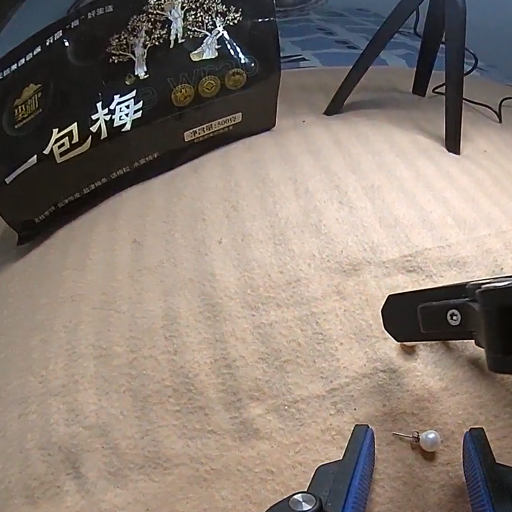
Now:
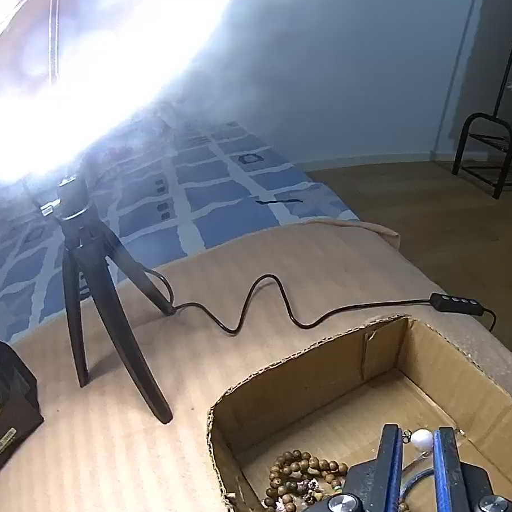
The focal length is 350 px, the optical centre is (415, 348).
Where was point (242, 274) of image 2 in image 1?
[479, 94]
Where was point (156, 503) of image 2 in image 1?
[482, 195]
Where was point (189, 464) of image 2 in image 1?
[504, 180]
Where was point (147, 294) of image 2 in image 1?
[425, 66]
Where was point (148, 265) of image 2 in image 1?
hidden
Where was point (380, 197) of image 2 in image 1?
hidden
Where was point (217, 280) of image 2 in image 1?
hidden
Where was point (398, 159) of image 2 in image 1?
hidden
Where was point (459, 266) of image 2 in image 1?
out of view
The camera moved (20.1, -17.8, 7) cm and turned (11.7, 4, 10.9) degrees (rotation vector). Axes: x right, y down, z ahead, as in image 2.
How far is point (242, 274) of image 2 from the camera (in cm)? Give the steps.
Match in image 1: (479, 94)
Lens distortion: too large to triangulate
Depth ≈ 36.3 cm
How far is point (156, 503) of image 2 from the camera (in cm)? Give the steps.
Match in image 1: (482, 195)
Lens distortion: too large to triangulate
Depth ≈ 18.1 cm
